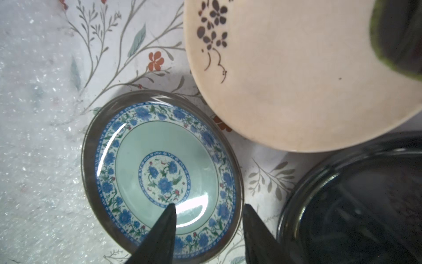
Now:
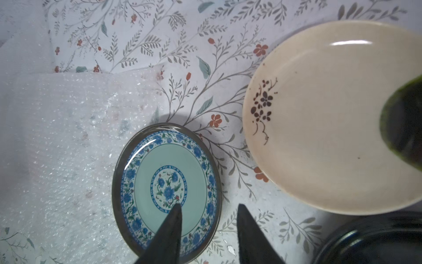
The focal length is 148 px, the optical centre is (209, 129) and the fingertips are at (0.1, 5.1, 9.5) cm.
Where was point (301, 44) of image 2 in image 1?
out of view
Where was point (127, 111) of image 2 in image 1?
[29, 69]
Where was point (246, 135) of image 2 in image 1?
[194, 71]
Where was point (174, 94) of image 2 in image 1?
[90, 30]
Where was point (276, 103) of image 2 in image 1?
[233, 18]
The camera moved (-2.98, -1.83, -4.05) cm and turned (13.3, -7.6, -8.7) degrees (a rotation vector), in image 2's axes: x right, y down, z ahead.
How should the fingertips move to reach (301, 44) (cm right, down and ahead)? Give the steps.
In image 1: out of view, so can't triangulate
Estimated depth ~ 14.4 cm
Right of the camera ~ 9.0 cm
Down from the camera ~ -7.7 cm
Offset = (right, down, depth) - fingertips = (9.0, -7.7, 14.4) - (0.1, 5.1, 9.5) = (8.9, -12.8, 4.9) cm
Would closing now pinch that exact spot? no
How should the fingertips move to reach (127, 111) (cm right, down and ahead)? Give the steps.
In image 1: (29, 69)
Lens distortion: small
With the camera's turn undone = (29, 69) rotated by (-13.3, 7.6, 8.7) degrees = (88, 91)
Disparity in x = 88 - 127 = -39 px
Pixels from centre = 88 - 209 = -121 px
Depth = (focal length * move right - pixels from centre * move ahead) / disparity = (148 * (-2.98) - (-121) * (-4.05)) / (-39) = (-441.04 - 490.05) / (-39) = -931.09 / (-39) = 23.9 cm
Right of the camera ~ -13.3 cm
Down from the camera ~ -2.7 cm
Offset = (right, down, depth) - fingertips = (-13.3, -2.7, 23.9) - (0.1, 5.1, 9.5) = (-13.4, -7.8, 14.4) cm
Would closing now pinch that exact spot? no
